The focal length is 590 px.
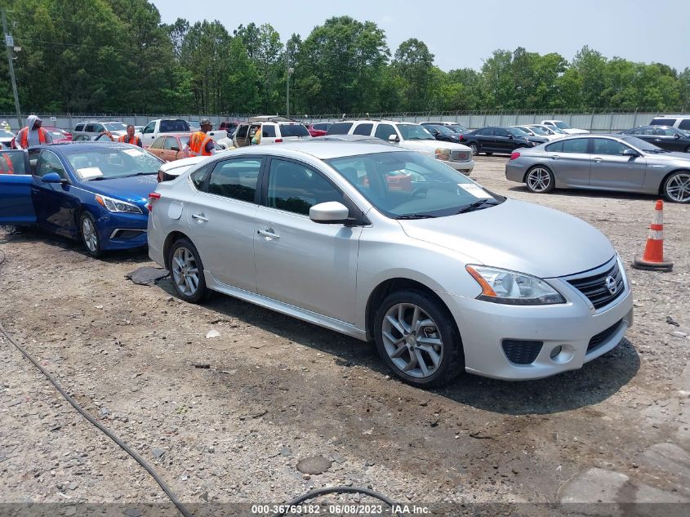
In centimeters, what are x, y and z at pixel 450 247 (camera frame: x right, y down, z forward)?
(73, -7, 407)

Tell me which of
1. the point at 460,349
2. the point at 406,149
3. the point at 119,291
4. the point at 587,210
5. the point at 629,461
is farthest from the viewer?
the point at 587,210

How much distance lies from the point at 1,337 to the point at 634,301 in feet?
20.6

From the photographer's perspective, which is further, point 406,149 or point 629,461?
point 406,149

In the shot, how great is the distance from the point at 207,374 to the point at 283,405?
87 centimetres

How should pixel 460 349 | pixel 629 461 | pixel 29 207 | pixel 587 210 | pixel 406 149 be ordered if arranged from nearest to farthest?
pixel 629 461
pixel 460 349
pixel 406 149
pixel 29 207
pixel 587 210

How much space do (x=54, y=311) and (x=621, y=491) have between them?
5577 millimetres

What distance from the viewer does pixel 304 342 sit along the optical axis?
17.4 ft

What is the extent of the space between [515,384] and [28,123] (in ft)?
39.8

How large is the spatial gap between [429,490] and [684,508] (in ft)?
4.17

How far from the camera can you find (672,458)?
11.1ft

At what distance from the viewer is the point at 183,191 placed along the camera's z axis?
20.5 ft

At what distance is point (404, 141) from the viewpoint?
1795cm

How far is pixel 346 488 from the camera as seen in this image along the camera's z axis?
3.19 metres

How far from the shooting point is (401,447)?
3596mm

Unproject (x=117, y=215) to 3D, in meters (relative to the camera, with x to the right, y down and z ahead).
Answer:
(-3.15, -0.60, 8.13)

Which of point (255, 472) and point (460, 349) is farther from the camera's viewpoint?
point (460, 349)

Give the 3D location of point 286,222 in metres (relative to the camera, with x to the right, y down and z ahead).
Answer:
(-0.50, -0.31, 5.04)

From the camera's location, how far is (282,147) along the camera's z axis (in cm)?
541

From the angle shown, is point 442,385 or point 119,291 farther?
point 119,291

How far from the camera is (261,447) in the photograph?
3646 millimetres

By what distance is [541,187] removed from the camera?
49.0 feet

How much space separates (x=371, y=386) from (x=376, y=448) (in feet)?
2.69
